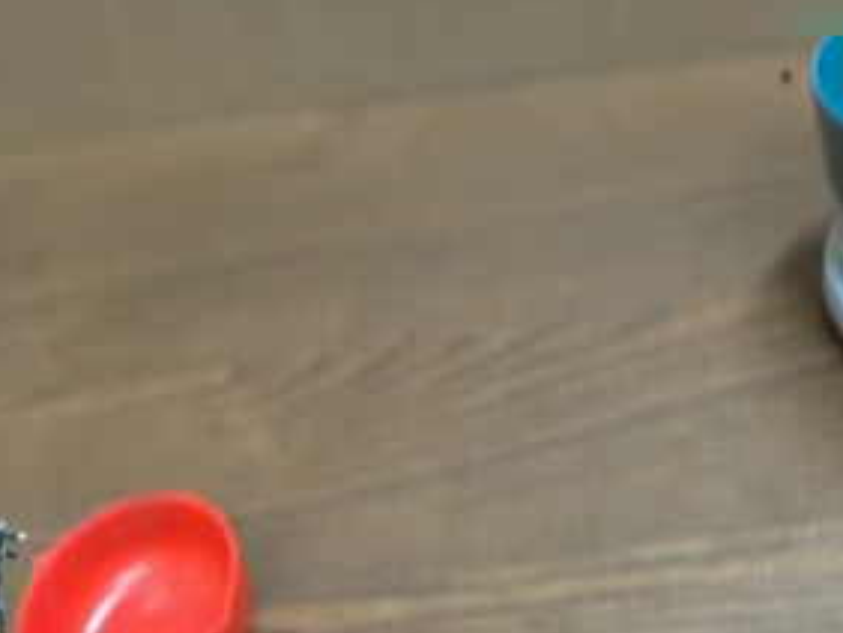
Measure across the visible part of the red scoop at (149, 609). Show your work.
Physical size ~ 6.5 cm
Edges: (22, 609), (249, 609)
Size in the image = 249 - 22 = 227 px
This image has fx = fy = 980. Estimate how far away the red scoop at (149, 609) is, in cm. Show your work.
Depth = focal length * physical size / size in the image = 980 * 6.5 / 227 = 28.1 cm
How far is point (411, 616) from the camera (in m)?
0.294
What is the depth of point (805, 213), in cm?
45.6
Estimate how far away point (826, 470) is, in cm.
32.5
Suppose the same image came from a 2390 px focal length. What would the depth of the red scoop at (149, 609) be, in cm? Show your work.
Depth = focal length * physical size / size in the image = 2390 * 6.5 / 227 = 68.4 cm
